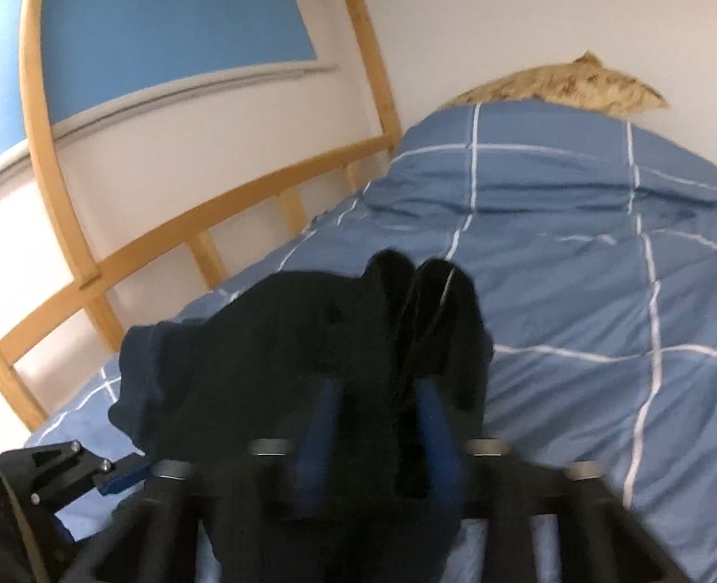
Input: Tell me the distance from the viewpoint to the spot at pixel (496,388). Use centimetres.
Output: It's roughly 28.9cm from the lens.
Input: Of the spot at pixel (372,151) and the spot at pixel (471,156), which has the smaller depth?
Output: The spot at pixel (471,156), by the look of it.
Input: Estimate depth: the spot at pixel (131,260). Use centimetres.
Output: The depth is 56.1cm.
